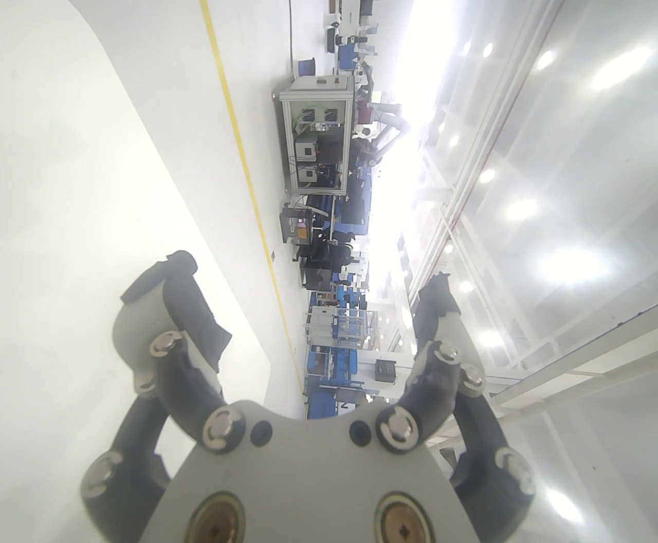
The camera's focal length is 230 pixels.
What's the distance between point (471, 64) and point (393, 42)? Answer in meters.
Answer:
1.942
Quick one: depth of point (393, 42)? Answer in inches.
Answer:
196.1
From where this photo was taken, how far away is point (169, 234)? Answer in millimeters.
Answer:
347
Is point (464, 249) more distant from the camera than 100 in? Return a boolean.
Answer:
true
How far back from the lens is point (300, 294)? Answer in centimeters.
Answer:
528.2
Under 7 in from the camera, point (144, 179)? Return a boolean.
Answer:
false
